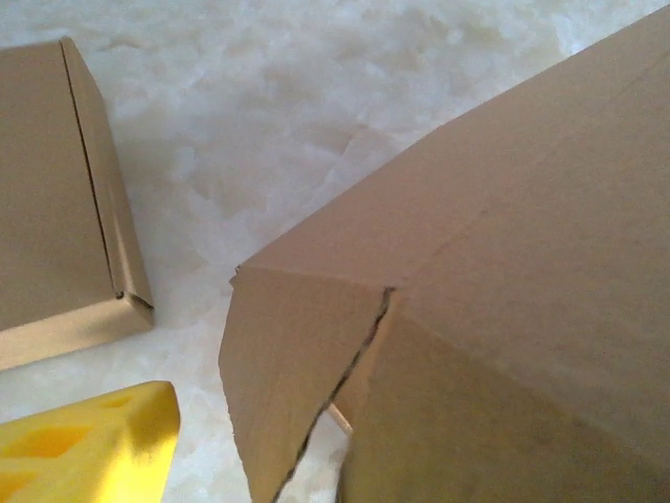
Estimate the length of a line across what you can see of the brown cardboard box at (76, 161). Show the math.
Actual size ≈ 16.4 cm
Edge pixels: (76, 50), (76, 349)
Size in the image = 349 − 50 = 299 px
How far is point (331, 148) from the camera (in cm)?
28.5
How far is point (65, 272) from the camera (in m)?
0.188
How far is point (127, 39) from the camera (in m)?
0.290
